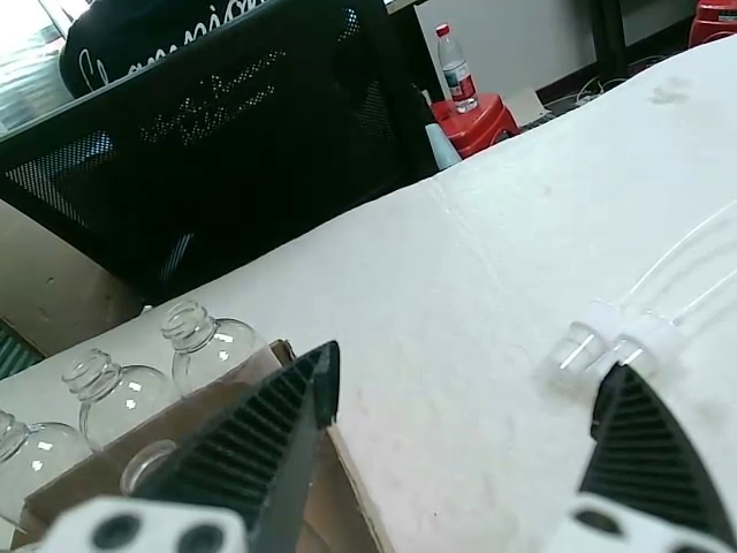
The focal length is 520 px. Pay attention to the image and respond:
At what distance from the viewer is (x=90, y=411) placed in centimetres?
22.1

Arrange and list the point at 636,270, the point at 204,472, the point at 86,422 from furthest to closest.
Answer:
the point at 636,270
the point at 86,422
the point at 204,472

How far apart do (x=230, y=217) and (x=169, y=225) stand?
0.243 ft

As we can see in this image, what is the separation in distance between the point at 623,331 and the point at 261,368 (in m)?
0.177

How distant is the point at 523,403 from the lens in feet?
0.874

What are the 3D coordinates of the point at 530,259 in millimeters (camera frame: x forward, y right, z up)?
(348, 102, 12)

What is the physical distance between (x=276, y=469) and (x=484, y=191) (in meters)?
0.376

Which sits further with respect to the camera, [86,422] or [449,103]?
[449,103]

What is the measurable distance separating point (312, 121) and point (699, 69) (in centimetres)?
38.9

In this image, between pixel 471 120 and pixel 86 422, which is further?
pixel 471 120

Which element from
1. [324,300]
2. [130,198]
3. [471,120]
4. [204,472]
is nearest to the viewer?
[204,472]

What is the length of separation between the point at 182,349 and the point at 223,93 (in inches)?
15.75

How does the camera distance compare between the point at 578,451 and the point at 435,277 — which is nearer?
the point at 578,451

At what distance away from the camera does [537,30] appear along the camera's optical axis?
84.11 inches

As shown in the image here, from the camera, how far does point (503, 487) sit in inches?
9.38

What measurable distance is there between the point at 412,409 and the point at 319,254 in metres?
0.216

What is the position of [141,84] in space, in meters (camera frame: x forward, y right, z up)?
(0.506, -0.230, 0.187)

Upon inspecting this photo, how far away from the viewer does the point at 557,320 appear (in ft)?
0.979

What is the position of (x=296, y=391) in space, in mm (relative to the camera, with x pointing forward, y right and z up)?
(111, -18, -24)

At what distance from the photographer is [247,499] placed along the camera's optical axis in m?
0.084

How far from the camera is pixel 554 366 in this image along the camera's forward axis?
276 millimetres

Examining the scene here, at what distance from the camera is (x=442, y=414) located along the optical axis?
28.3 cm

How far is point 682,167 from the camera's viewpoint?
0.357 meters
